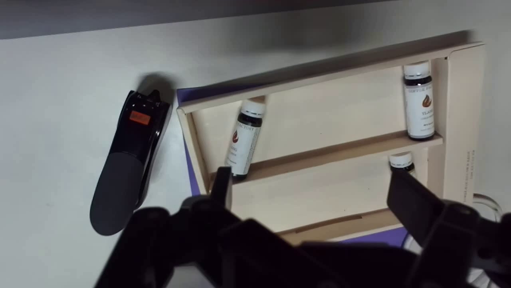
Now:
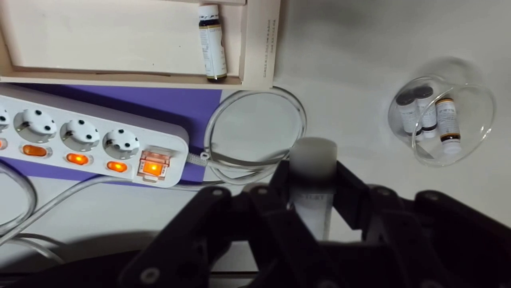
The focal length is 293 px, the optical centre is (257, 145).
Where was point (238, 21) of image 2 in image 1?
[426, 154]
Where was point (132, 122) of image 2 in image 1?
hidden
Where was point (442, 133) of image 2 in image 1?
out of view
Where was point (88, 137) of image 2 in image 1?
out of view
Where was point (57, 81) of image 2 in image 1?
hidden
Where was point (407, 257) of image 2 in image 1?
on the gripper
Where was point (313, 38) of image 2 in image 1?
[501, 143]
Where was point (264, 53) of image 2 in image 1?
[464, 181]
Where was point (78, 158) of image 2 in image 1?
out of view
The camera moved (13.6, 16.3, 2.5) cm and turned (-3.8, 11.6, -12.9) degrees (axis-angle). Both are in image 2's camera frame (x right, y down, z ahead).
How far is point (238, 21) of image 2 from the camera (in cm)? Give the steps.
Match in image 1: (426, 154)
Lens distortion: small
Corrected for the turn = (426, 154) rotated by (3.8, -11.6, 12.9) degrees = (351, 163)
Shift in y = 163 - 21 = 142 px
Pixels from centre = 163 - 145 = 18 px
Depth = (focal length * move down - pixels from centre * move ahead) / shift = (293 * 16.3 - 18 * 2.5) / 142 = (4775.9 - 45) / 142 = 4730.9 / 142 = 33.3 cm
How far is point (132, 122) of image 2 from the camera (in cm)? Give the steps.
Match in image 1: hidden, so can't triangulate
Estimated depth ~ 33.7 cm
